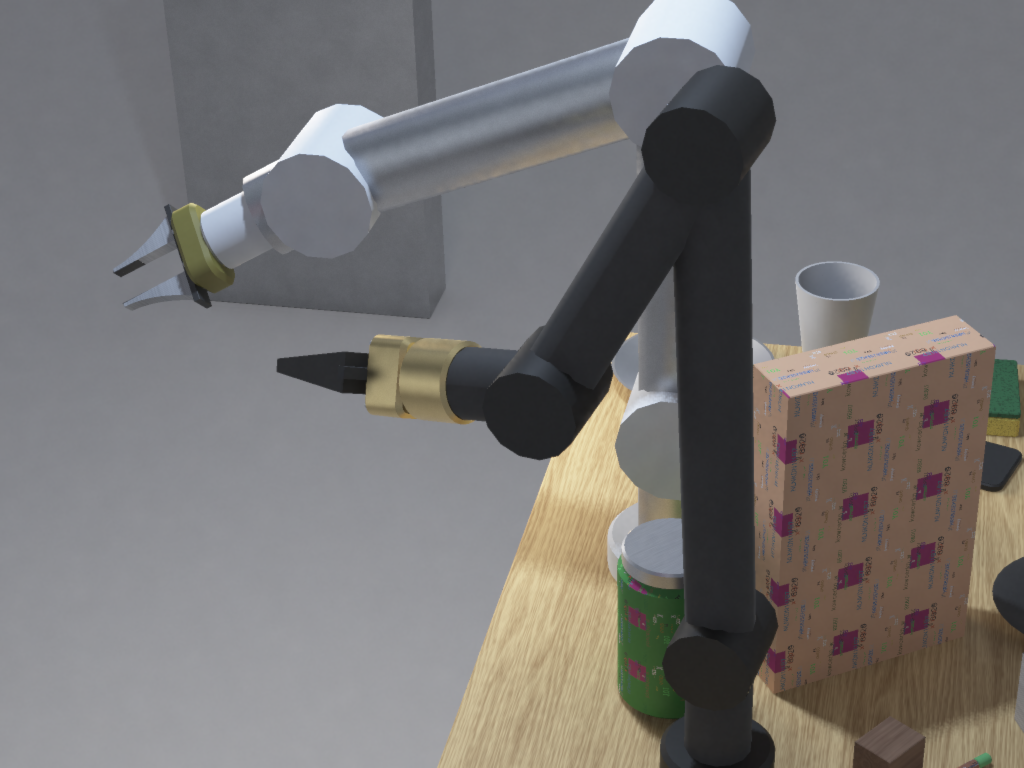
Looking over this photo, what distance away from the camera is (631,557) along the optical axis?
157.0 cm

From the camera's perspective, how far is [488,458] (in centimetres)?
362.8

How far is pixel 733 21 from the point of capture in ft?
5.118

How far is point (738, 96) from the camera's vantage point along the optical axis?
1.273 metres

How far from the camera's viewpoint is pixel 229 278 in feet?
5.786

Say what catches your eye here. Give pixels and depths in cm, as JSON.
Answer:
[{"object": "box", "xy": [868, 495], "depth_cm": 158.2}]

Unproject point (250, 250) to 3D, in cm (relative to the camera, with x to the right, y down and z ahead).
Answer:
(-22.8, -11.6, 174.7)

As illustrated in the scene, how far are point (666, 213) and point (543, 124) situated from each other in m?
0.326

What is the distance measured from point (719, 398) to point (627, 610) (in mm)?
287

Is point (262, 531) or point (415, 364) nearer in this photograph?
point (415, 364)

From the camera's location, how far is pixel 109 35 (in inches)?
217.09

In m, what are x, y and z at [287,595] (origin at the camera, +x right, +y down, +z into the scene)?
(-0.369, 0.348, 3.291)

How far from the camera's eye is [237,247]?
1742mm

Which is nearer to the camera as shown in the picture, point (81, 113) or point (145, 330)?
point (145, 330)

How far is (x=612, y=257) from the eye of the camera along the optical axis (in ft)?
4.291

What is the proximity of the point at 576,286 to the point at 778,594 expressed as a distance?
1.285 feet

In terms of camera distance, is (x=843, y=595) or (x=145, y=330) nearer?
(x=843, y=595)

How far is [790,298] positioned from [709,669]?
271.0 centimetres
